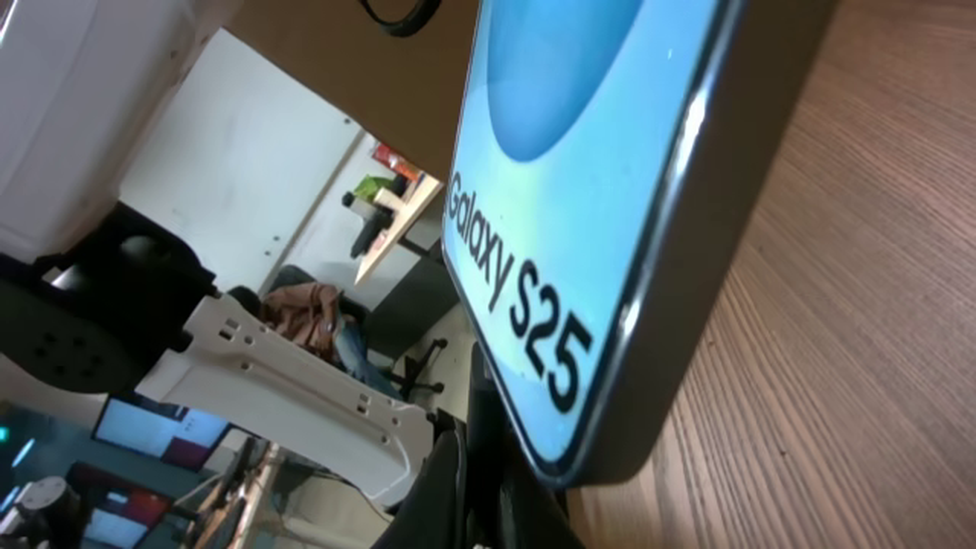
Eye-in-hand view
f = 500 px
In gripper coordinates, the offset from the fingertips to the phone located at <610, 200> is 1.1 cm right, 6.0 cm up and 3.3 cm back.
